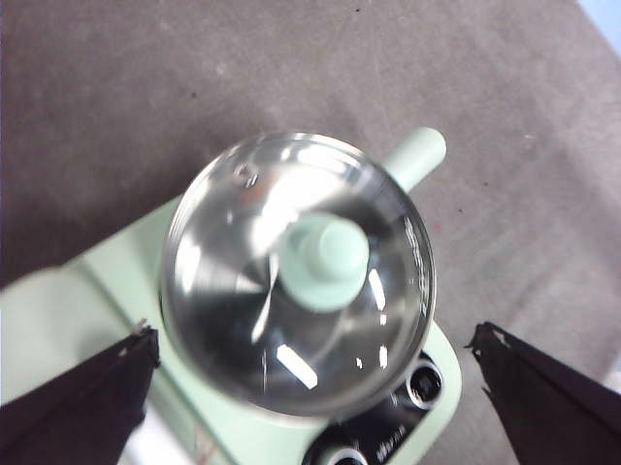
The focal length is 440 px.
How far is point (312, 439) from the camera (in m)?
0.30
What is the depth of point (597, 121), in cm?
60.2
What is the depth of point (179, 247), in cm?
22.5
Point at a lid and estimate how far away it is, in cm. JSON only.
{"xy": [300, 287], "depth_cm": 21.8}
